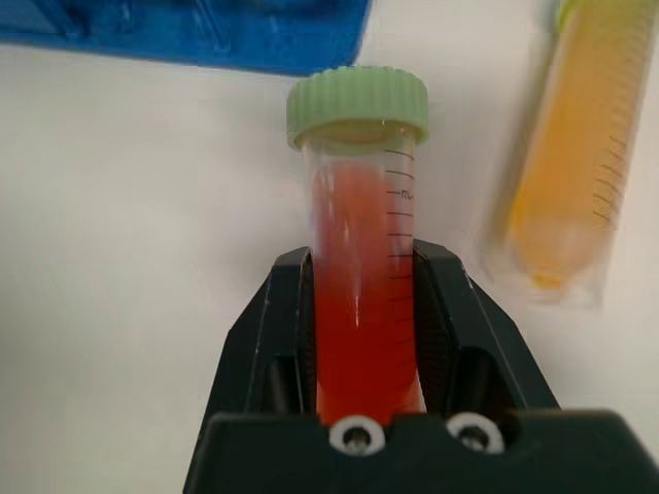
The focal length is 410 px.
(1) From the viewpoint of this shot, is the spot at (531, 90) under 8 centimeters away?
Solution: No
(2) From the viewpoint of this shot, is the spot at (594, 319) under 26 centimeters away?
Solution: Yes
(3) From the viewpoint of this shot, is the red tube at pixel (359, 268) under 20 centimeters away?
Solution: Yes
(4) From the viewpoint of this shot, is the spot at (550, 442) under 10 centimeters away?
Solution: Yes
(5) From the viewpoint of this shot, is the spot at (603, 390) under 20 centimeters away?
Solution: Yes
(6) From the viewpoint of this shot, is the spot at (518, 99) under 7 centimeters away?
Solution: No
